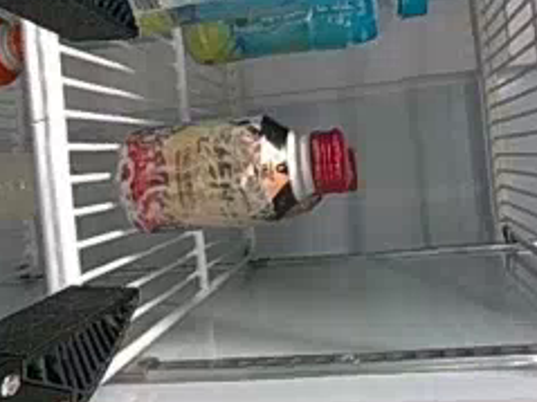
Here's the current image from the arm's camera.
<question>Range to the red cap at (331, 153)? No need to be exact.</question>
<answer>28 centimeters</answer>
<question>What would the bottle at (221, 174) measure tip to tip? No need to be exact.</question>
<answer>13 centimeters</answer>
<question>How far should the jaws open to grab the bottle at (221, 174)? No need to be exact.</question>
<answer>6 centimeters</answer>
